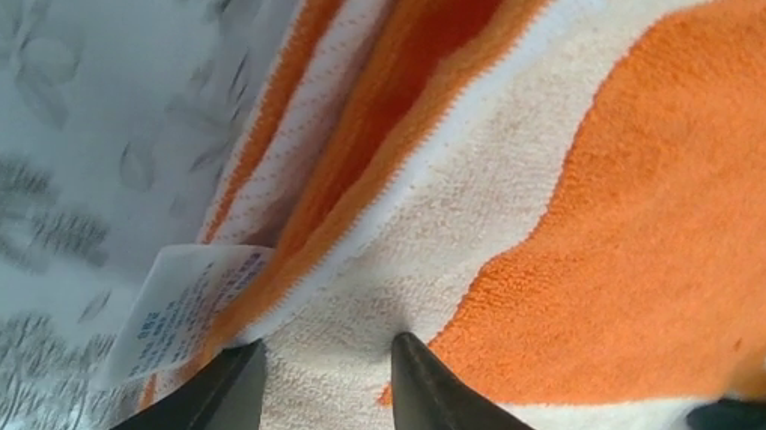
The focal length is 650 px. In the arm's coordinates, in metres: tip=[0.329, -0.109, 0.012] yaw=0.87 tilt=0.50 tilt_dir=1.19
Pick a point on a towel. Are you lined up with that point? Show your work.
Towel: pixel (635, 188)
Going straight down, the gripper lands at: (316, 331)
Gap right in the picture ≈ 0.093 m
Gap up in the picture ≈ 0.014 m
Picture right, in the arm's axes = (cos(yaw), sin(yaw)) = (cos(0.87), sin(0.87)) = (0.645, 0.764)
Picture up, in the arm's axes = (-sin(yaw), cos(yaw)) = (-0.764, 0.645)
Move = gap right · picture right + gap up · picture up = 0.093 · (0.645, 0.764) + 0.014 · (-0.764, 0.645) = (0.049, 0.080) m
New position = tip + move = (0.329, -0.109) + (0.049, 0.080) = (0.378, -0.029) m
Distance to move = √(0.049² + 0.080²) = 0.094 m
Lined up (within 0.02 m)? 0.094 ≥ 0.02, so no
